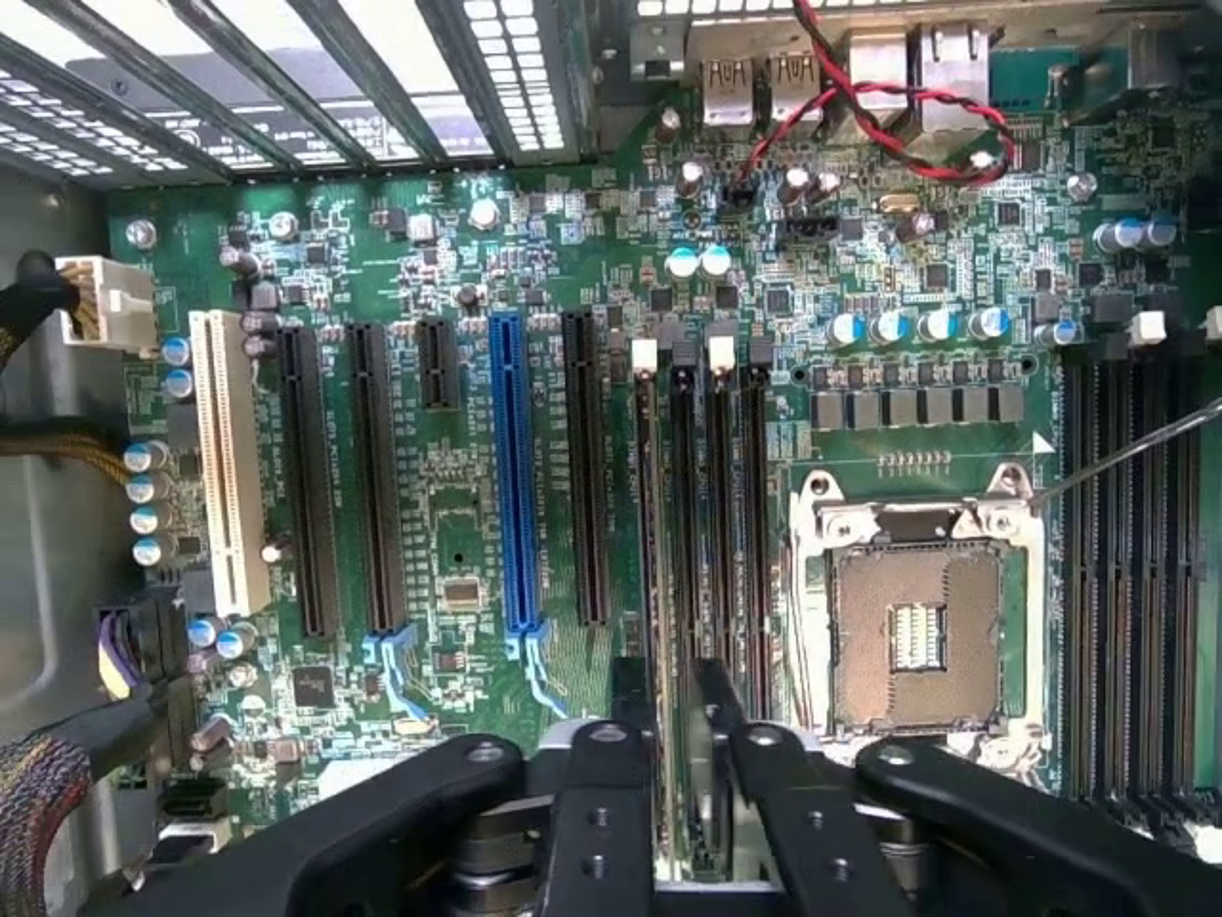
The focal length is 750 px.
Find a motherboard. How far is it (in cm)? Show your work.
Pixel: (506, 430)
Opposite edges: (142, 474), (1203, 474)
Span in pixels = 1203 - 142 = 1061 px
Actual span ≈ 31.0 cm
Depth = focal length · actual span / span in pixels = 750 · 31.0 / 1061 = 21.9 cm
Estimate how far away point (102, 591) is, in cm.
21.5
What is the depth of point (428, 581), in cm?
22.6
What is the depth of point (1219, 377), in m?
0.215
